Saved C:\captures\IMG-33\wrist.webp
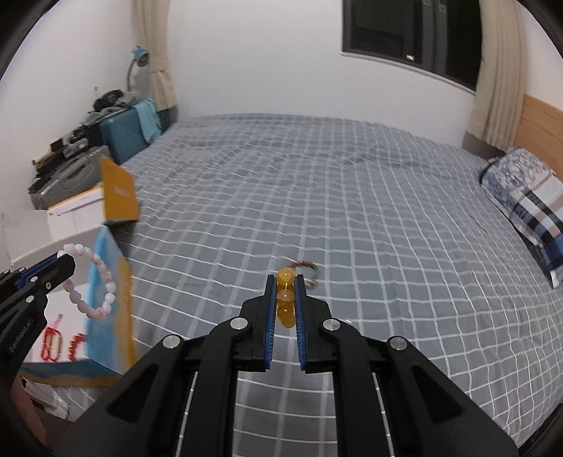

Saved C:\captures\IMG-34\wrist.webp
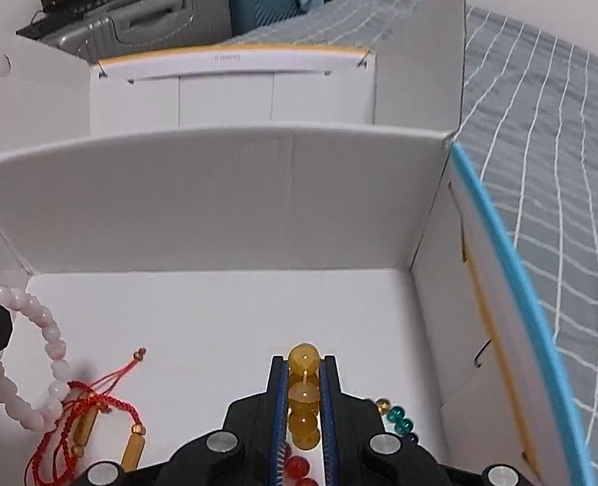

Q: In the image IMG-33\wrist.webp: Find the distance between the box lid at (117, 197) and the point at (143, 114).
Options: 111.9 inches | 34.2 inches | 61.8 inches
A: 34.2 inches
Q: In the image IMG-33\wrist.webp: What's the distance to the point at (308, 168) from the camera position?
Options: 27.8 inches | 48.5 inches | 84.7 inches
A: 27.8 inches
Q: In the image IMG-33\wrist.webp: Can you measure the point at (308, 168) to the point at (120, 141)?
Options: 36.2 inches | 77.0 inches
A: 36.2 inches
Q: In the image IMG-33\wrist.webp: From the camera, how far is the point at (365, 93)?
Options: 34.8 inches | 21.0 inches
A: 34.8 inches
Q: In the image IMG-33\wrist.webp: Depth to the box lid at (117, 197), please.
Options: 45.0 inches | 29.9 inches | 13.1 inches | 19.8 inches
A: 13.1 inches
